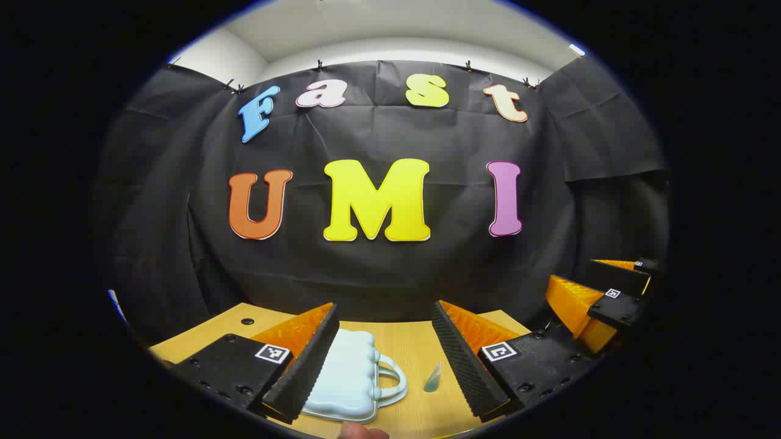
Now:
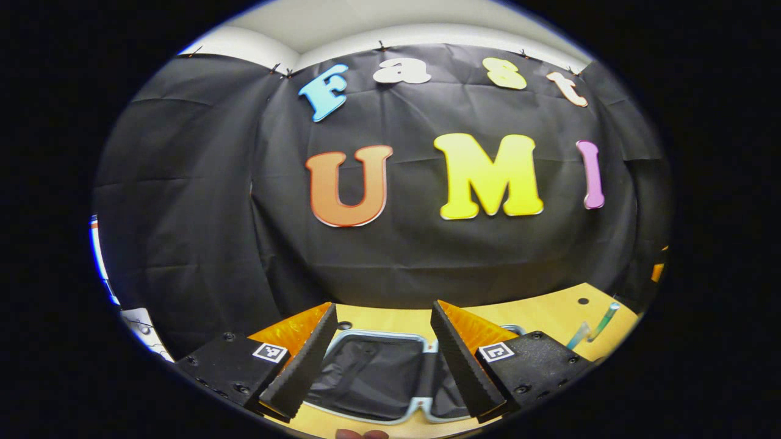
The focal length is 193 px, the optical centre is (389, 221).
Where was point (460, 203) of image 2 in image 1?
[341, 227]
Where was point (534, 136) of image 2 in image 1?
[434, 159]
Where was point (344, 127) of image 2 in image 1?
[262, 149]
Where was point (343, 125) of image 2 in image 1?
[262, 147]
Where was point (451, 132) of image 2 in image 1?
[342, 158]
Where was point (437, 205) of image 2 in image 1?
[321, 226]
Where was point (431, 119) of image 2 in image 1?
[329, 145]
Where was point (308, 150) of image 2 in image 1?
[233, 169]
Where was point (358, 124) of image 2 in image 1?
[273, 146]
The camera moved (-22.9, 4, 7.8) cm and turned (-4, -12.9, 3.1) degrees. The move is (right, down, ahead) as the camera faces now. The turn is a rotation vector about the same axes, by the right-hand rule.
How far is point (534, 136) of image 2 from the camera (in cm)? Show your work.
Same point in image 1: (434, 159)
Lens distortion: too large to triangulate
Estimated depth ≈ 47.9 cm
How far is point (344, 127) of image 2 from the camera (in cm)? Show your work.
Same point in image 1: (262, 149)
Lens distortion: too large to triangulate
Estimated depth ≈ 62.6 cm
